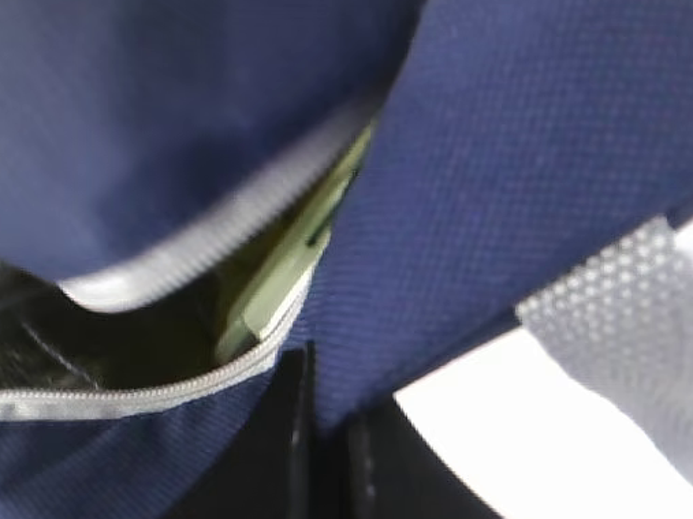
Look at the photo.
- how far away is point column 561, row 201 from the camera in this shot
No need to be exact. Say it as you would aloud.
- Nine centimetres
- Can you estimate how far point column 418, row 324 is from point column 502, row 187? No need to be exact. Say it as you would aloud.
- Two centimetres
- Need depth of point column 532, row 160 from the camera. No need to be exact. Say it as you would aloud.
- Nine centimetres
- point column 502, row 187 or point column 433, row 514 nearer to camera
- Point column 433, row 514
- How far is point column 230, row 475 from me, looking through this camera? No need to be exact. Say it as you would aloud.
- Eight centimetres
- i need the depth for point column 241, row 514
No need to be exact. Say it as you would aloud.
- Seven centimetres
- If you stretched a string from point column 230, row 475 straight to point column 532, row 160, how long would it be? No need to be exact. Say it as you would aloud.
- Six centimetres
